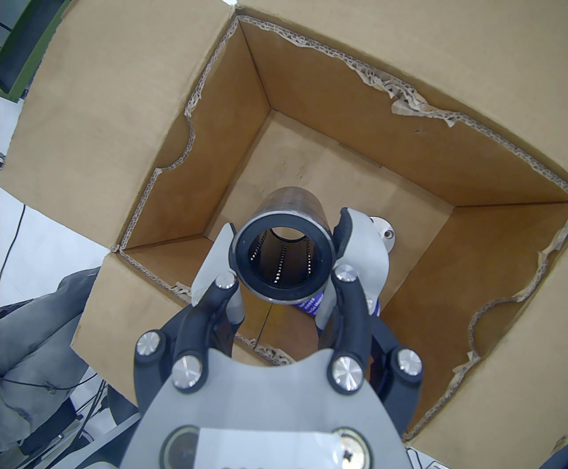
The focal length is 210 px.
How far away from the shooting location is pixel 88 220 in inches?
6.94

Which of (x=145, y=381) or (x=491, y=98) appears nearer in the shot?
(x=145, y=381)

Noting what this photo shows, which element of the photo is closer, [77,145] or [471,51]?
[471,51]

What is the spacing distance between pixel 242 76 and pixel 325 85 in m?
0.08

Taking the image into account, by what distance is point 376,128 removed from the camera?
20.6 cm

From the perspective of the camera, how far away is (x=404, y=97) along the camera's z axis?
14.9 cm

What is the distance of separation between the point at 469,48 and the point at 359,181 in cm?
17.8

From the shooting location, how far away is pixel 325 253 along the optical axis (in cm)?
9.2

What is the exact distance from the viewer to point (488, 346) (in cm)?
14.2

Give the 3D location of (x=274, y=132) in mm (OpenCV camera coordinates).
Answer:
(-4, -135, 305)

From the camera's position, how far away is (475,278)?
0.610ft

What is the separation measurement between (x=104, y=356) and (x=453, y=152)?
364mm

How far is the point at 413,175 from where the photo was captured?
0.841ft

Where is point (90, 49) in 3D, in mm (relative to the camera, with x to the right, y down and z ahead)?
(-148, -140, 151)

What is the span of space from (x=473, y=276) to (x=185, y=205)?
0.31m

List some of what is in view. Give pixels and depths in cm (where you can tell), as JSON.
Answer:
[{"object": "open cardboard box", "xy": [400, 132], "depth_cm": 19.1}, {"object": "hollow steel sleeve", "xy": [291, 204]}]

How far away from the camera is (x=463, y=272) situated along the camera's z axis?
0.20 m

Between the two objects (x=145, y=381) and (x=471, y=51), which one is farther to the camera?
(x=471, y=51)
